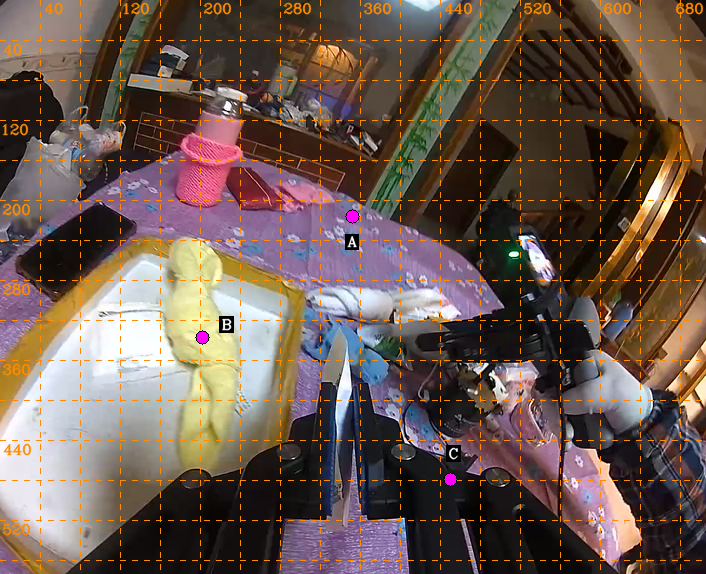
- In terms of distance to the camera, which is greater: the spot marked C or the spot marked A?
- the spot marked A
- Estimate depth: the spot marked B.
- 19.7 cm
